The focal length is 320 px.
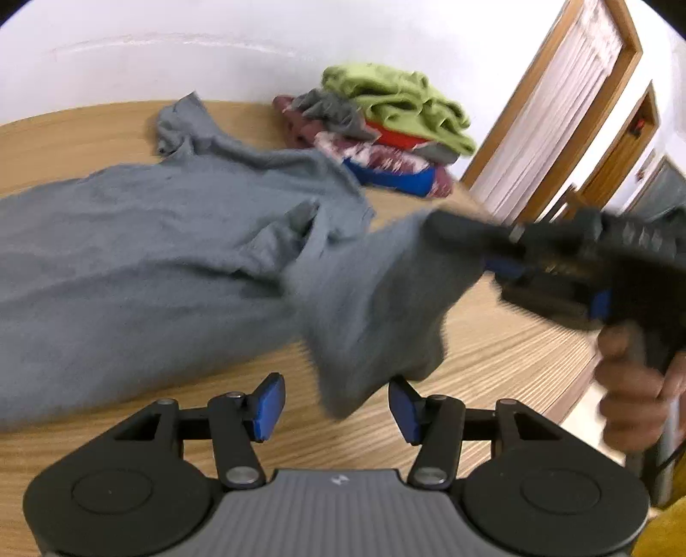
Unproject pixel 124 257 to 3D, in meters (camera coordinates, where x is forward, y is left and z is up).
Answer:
(0.286, 0.230, 0.047)

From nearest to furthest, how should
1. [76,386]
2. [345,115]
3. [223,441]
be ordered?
[223,441], [76,386], [345,115]

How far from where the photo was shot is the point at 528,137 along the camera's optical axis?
44.94 inches

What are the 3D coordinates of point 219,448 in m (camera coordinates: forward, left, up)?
(0.069, 0.029, -0.036)

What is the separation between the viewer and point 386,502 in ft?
0.17

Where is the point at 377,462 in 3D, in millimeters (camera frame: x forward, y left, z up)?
(254, -34, -141)

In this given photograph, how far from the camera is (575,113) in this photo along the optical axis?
1088mm

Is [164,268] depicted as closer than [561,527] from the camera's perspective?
No

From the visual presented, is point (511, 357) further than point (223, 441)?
Yes

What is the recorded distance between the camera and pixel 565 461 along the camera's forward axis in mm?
54

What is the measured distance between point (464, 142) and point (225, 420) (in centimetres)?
59.5

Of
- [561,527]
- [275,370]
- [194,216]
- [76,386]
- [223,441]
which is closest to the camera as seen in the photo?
[561,527]

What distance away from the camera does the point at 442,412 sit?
0.294 ft

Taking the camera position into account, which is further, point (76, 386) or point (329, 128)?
point (329, 128)

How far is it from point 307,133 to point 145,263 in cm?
38.3

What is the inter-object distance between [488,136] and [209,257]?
4.054ft

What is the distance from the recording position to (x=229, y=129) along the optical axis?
1.809ft

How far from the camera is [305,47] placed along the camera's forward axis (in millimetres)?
598

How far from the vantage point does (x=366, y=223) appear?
47.5 centimetres

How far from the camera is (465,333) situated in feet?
1.32

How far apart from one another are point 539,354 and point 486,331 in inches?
4.92

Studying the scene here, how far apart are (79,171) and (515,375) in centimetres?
71.7

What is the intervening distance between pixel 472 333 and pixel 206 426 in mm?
392
